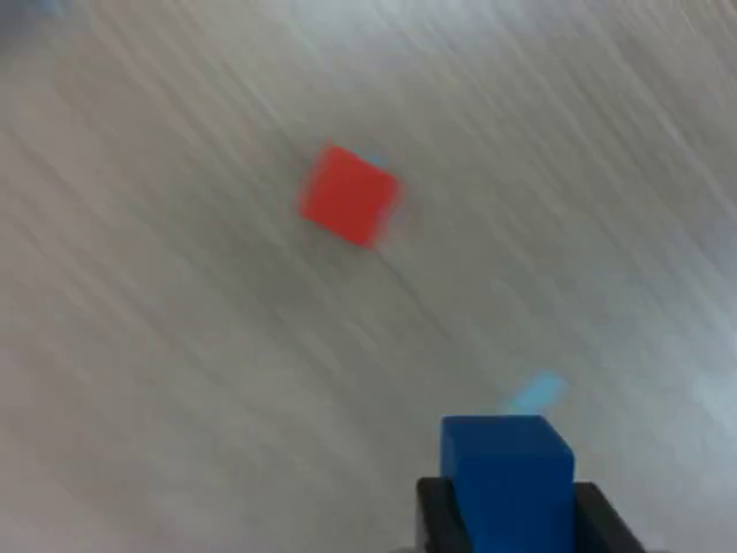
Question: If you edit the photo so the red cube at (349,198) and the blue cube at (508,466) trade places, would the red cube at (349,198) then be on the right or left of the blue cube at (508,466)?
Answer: right

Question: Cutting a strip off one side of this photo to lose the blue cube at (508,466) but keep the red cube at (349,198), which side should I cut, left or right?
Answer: right

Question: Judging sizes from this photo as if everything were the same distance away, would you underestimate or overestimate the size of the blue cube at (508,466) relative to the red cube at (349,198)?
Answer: overestimate

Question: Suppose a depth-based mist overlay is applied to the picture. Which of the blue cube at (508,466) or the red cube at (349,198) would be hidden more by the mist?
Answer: the red cube

